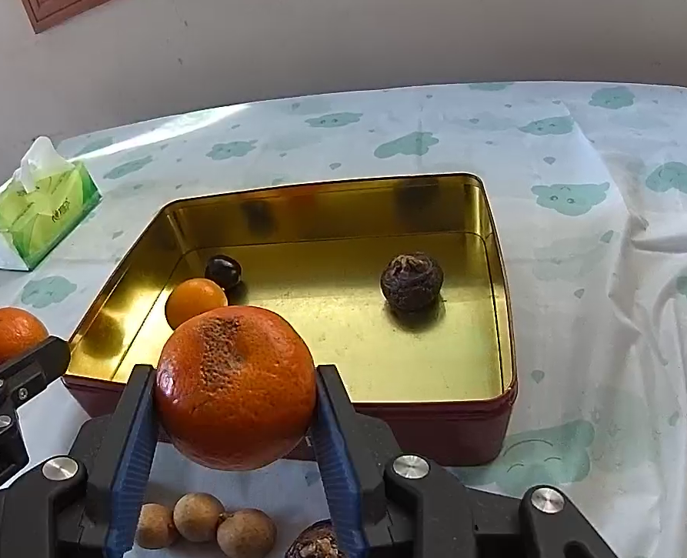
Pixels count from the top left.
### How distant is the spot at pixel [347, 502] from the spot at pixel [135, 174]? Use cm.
Approx. 54.6 cm.

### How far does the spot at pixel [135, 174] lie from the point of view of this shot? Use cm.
Approx. 53.0 cm.

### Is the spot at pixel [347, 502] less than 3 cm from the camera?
No.

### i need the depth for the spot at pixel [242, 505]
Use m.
Approx. 0.204 m.

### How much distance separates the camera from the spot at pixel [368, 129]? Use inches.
Approx. 19.6 in.

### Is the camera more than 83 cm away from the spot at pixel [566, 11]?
No.

